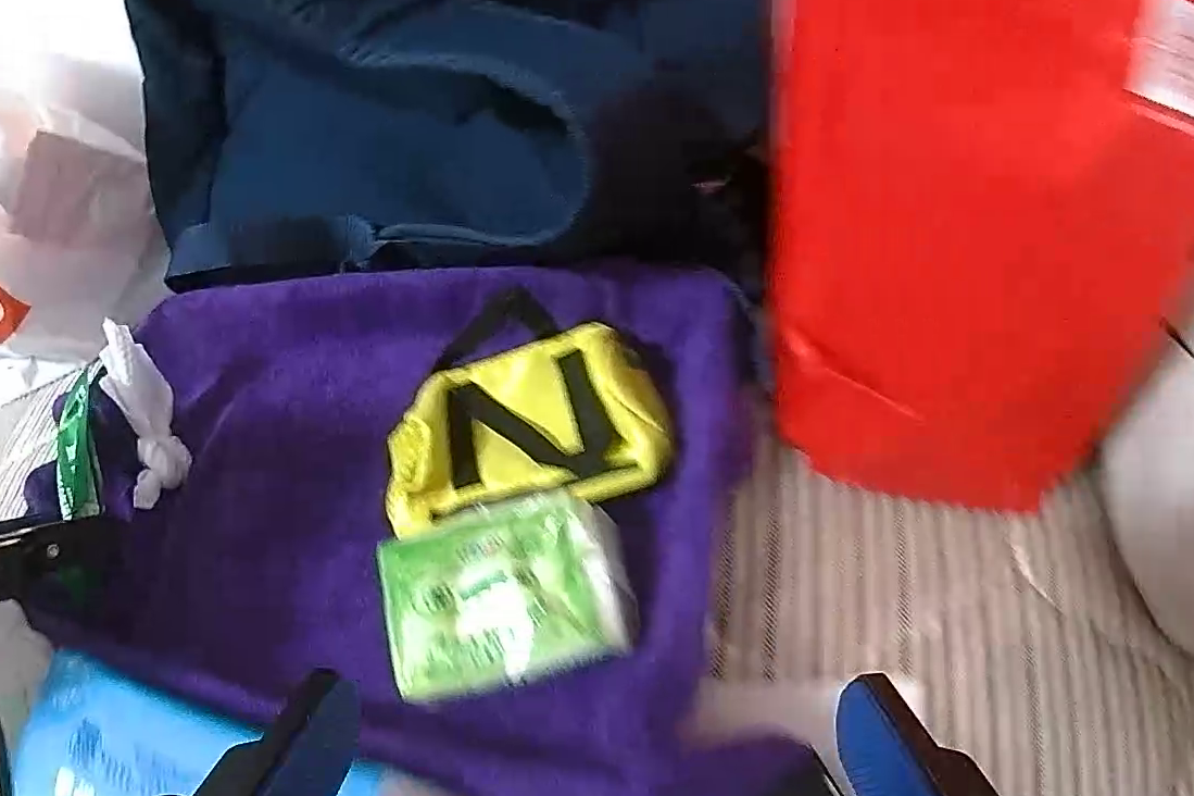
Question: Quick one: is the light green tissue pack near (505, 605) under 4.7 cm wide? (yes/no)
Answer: no

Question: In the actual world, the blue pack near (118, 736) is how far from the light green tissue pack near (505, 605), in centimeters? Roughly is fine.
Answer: 13 cm

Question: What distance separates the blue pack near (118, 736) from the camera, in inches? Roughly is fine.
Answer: 6 in

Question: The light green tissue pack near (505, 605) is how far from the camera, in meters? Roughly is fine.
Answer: 0.20 m

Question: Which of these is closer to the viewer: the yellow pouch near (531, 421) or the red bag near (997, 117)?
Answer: the red bag

